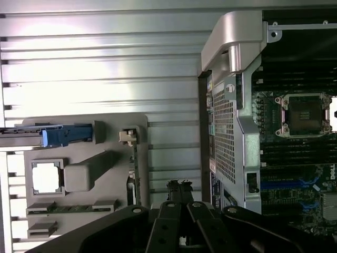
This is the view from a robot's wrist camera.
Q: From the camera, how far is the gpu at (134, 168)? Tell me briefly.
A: Maybe 28.7 cm.
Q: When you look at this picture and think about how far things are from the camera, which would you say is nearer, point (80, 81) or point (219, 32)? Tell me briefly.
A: Closer: point (219, 32)
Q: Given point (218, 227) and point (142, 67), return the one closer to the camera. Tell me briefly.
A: Pretty sure it's point (218, 227).
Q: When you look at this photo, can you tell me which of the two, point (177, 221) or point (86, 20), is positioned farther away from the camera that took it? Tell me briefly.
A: I think point (86, 20).
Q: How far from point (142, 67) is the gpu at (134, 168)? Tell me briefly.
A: About 18.1 cm.
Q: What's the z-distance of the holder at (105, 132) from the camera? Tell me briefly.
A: Looks like 36.2 cm.
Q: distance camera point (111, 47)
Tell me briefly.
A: Somewhere near 36.3 cm.
